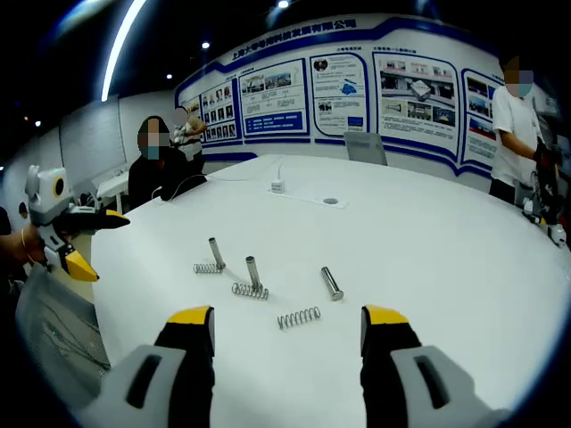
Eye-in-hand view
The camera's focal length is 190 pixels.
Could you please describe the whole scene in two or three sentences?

A large white table fills most of the view, with a few small metal pins and springs lying or standing on it and the gripper's yellow-tipped jaws at the bottom edge. Another gripper reaches in from the left, and a few people are around the far side of the table. Behind them is a wall covered with blue-bordered display panels and Chinese lettering.

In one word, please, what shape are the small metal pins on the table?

Cylindrical

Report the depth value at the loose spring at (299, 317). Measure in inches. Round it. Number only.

8

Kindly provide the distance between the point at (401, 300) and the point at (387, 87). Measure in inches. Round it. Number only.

83

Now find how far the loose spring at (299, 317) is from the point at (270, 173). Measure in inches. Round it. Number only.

27

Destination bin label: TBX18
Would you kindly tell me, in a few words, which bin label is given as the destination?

Bin label TBX18

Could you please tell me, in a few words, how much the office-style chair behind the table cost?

Sorry, the photo can't show that.

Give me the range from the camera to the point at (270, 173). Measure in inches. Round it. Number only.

32

